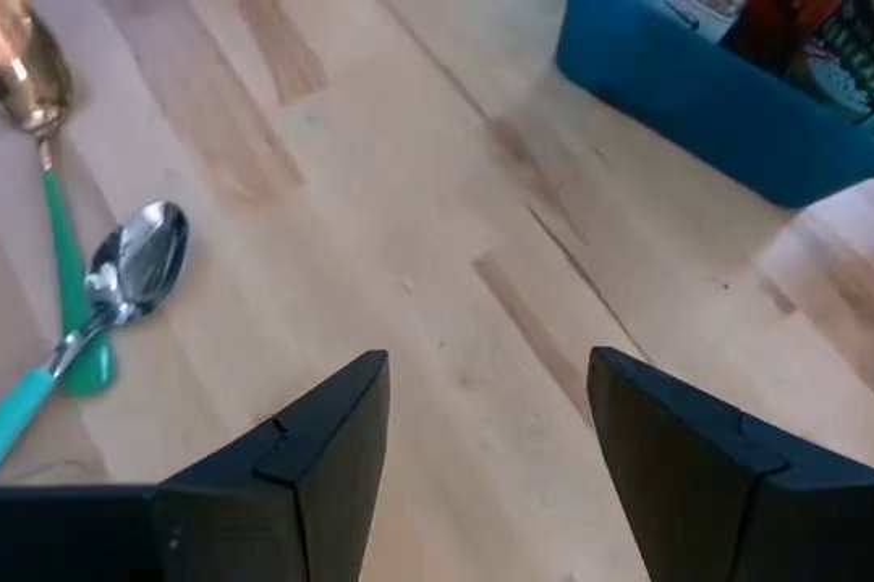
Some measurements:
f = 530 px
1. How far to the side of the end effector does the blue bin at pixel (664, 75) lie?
Right by 0.096 m.
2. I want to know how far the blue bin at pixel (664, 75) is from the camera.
0.266 m.
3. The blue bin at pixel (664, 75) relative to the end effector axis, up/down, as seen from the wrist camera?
Up by 0.063 m.
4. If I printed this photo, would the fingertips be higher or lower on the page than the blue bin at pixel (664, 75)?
Lower.
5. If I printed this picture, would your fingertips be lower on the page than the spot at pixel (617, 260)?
Yes.
